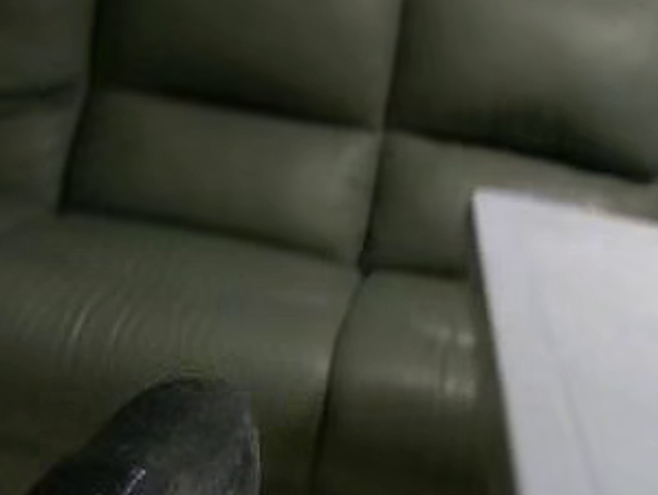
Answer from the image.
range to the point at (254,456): 10.2 cm
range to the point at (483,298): 56.2 cm
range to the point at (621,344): 51.1 cm
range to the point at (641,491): 34.4 cm
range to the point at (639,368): 47.5 cm
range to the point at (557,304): 56.0 cm
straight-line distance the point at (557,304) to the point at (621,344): 5.9 cm
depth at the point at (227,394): 10.0 cm
